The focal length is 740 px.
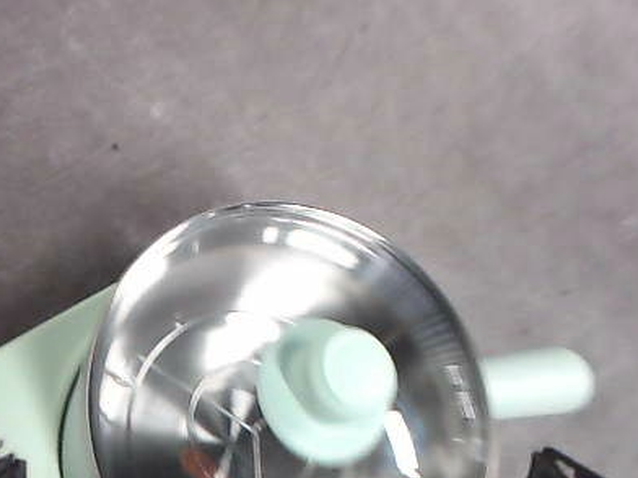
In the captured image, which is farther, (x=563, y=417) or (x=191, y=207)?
(x=563, y=417)

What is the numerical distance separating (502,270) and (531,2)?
27.1 centimetres

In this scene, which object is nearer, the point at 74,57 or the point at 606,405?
the point at 74,57

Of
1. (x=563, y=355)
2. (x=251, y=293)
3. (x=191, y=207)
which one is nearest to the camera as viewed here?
(x=251, y=293)

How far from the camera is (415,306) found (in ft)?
1.019

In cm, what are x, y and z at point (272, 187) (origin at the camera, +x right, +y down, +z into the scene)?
(-3.0, -3.3, 47.8)

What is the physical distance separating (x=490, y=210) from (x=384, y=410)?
1.097ft

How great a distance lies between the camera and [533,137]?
0.597 metres

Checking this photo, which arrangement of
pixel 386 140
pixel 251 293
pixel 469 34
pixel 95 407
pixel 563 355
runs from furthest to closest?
pixel 469 34 > pixel 386 140 > pixel 563 355 > pixel 251 293 > pixel 95 407

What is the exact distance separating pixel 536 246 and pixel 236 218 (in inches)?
12.82

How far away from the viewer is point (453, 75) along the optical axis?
590 millimetres

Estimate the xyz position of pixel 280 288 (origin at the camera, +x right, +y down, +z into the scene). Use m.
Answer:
(-0.016, 0.020, 0.301)

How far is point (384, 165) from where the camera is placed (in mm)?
524

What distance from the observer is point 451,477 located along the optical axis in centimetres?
28.6

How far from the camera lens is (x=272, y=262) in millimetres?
298

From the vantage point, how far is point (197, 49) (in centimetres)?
50.1

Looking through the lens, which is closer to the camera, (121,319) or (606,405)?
(121,319)

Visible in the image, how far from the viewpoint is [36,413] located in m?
0.305

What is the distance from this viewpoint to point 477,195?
54.8 centimetres

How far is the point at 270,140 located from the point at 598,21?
0.368m

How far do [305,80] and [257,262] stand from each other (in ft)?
0.862

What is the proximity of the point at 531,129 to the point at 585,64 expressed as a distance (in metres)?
0.107

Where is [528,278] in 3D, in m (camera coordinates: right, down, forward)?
(0.148, 0.029, 0.534)
